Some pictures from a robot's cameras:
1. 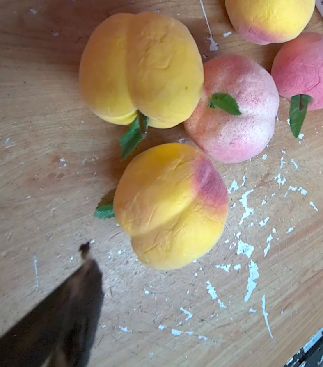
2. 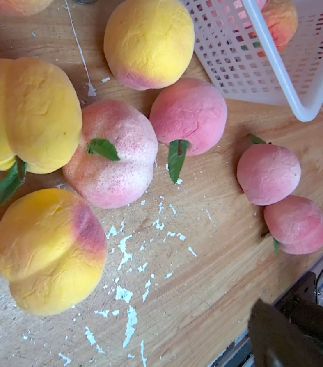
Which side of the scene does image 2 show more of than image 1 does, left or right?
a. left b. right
b
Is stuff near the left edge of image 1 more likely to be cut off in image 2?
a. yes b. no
a
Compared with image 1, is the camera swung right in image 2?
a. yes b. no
a
